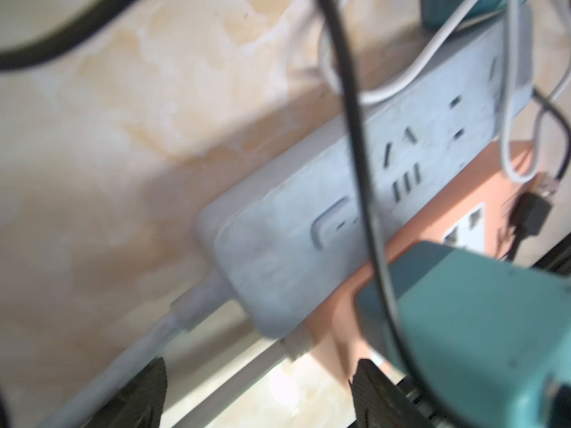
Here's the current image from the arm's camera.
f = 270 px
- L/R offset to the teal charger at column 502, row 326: Right by 6 centimeters.
